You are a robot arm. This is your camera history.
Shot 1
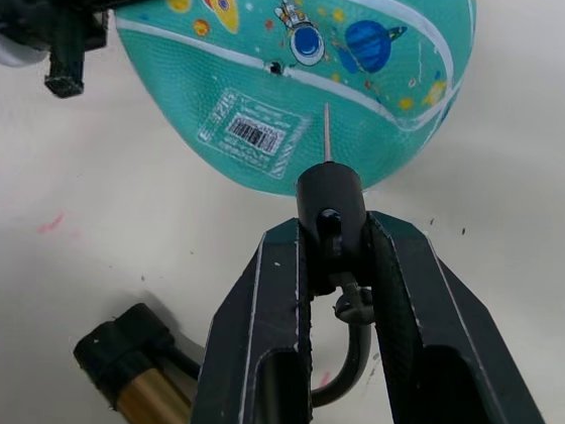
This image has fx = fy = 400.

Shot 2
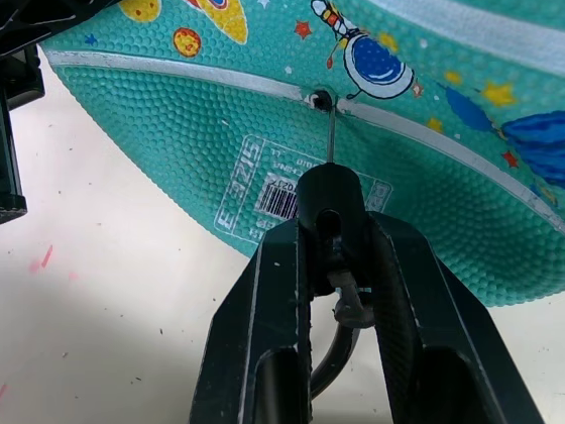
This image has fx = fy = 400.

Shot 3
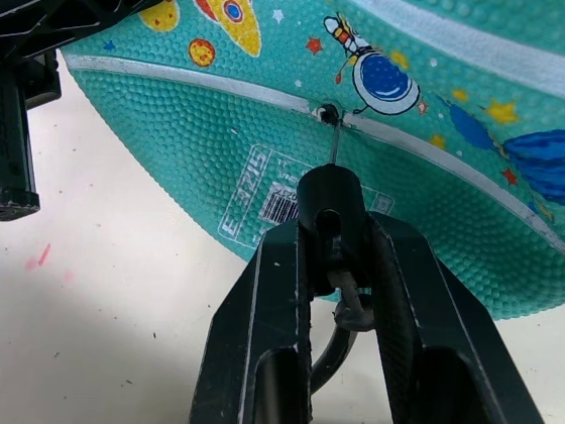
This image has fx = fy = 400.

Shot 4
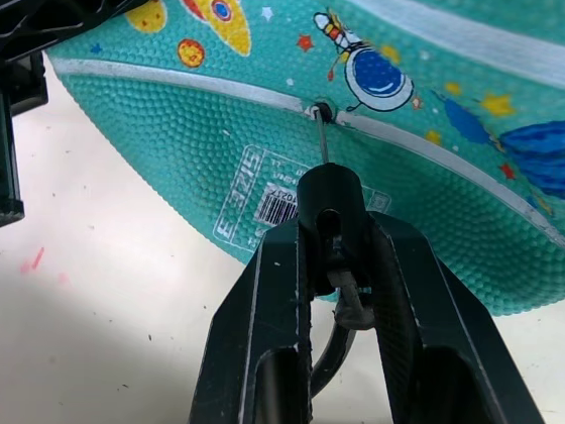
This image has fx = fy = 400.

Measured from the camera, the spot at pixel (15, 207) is 10.6 centimeters away.
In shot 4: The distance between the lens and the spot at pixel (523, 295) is 9.1 centimeters.
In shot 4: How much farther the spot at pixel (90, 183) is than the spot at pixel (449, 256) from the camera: 12.7 centimeters.
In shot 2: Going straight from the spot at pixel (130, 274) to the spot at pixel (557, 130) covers 21.2 centimeters.
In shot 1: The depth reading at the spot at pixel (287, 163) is 18.5 centimeters.
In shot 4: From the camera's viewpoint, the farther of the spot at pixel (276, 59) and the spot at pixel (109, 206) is the spot at pixel (109, 206).
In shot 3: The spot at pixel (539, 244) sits 8.8 centimeters from the camera.
